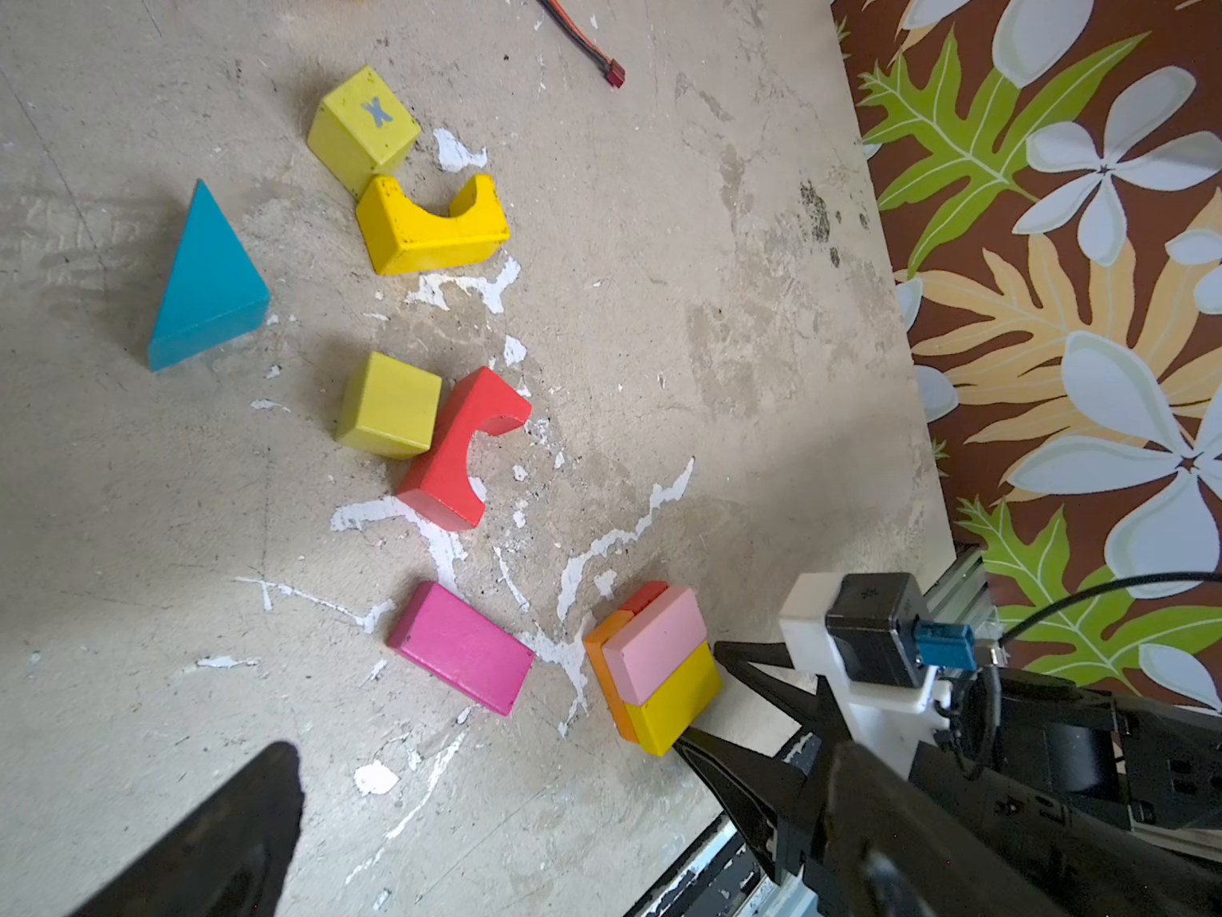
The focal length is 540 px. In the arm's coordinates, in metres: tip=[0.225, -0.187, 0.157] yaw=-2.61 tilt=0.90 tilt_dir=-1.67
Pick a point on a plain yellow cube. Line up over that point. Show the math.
Plain yellow cube: at (364, 131)
Going straight down, the gripper lands at: (335, 684)
Offset right in the image ≈ -0.015 m (measured parallel to the ground, though from here the point appears right of the landing spot)
Offset up in the image ≈ 0.201 m
Image right, in the arm's axes = (cos(yaw), sin(yaw)) = (cos(-2.61), sin(-2.61)) = (-0.862, -0.507)
Image up, in the arm's axes = (-sin(yaw), cos(yaw)) = (0.507, -0.862)
Move = offset right × image right + offset up × image up = -0.015 × (-0.862, -0.507) + 0.201 × (0.507, -0.862) = (0.115, -0.166) m
New position = tip + move = (0.225, -0.187) + (0.115, -0.166) = (0.340, -0.353) m
Distance to move = √(0.115² + (-0.166)²) = 0.202 m
Lined up before the move (within 0.02 m)? 0.202 ≥ 0.02, so no
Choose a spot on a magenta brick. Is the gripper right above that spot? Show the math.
Magenta brick: at (443, 636)
Going straight down, the gripper lands at: (335, 684)
Offset right in the image ≈ 0.037 m
Offset up in the image ≈ 0.016 m
Image right, in the arm's axes = (cos(yaw), sin(yaw)) = (cos(-2.61), sin(-2.61)) = (-0.862, -0.507)
Image up, in the arm's axes = (-sin(yaw), cos(yaw)) = (0.507, -0.862)
Move = offset right × image right + offset up × image up = 0.037 × (-0.862, -0.507) + 0.016 × (0.507, -0.862) = (-0.024, -0.033) m
New position = tip + move = (0.225, -0.187) + (-0.024, -0.033) = (0.201, -0.220) m
Distance to move = √((-0.024)² + (-0.033)²) = 0.041 m
Lined up (within 0.02 m)? 0.041 ≥ 0.02, so no
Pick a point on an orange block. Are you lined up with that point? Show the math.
Orange block: at (619, 616)
Going straight down, the gripper lands at: (335, 684)
Offset right in the image ≈ 0.143 m
Offset up in the image ≈ 0.022 m
Image right, in the arm's axes = (cos(yaw), sin(yaw)) = (cos(-2.61), sin(-2.61)) = (-0.862, -0.507)
Image up, in the arm's axes = (-sin(yaw), cos(yaw)) = (0.507, -0.862)
Move = offset right × image right + offset up × image up = 0.143 × (-0.862, -0.507) + 0.022 × (0.507, -0.862) = (-0.112, -0.091) m
New position = tip + move = (0.225, -0.187) + (-0.112, -0.091) = (0.113, -0.278) m
Distance to move = √((-0.112)² + (-0.091)²) = 0.144 m
Lined up (within 0.02 m)? 0.144 ≥ 0.02, so no
